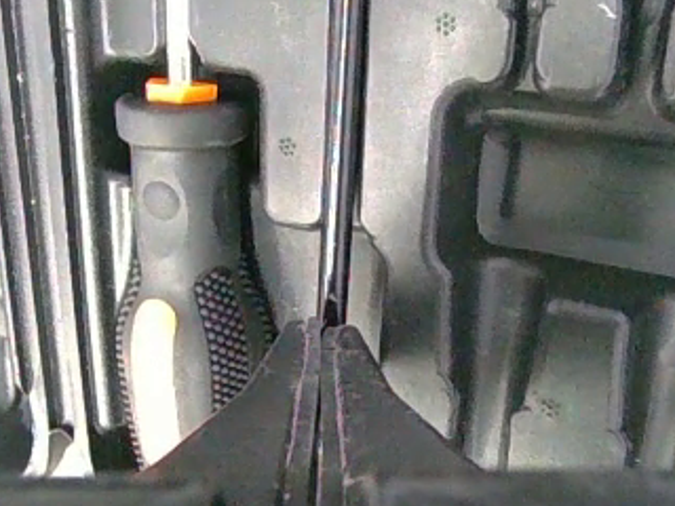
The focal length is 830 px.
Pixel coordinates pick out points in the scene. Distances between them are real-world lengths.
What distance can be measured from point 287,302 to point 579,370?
5.5cm

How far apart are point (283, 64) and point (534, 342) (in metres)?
0.062

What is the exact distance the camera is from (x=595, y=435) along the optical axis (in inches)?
5.31

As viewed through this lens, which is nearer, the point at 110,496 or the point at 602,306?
the point at 110,496

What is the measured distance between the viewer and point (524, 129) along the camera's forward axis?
0.131 metres

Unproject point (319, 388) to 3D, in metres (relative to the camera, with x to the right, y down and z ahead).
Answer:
(-0.002, 0.018, 0.111)

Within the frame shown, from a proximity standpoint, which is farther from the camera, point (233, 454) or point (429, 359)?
point (429, 359)

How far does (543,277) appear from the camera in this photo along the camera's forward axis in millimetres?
134

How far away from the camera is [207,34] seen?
0.141 meters

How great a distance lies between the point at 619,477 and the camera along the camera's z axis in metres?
0.034

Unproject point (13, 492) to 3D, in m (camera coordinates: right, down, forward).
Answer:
(-0.013, 0.010, 0.034)

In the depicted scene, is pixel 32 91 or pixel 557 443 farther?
pixel 32 91

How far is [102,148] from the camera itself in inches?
6.15

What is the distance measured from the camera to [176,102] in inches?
5.77

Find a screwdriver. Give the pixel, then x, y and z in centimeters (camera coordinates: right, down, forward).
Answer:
(340, 106), at (0.1, -2.4, 13.3)

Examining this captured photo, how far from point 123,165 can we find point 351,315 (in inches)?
2.08

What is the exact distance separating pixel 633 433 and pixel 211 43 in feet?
0.312

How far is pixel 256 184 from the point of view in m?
0.155
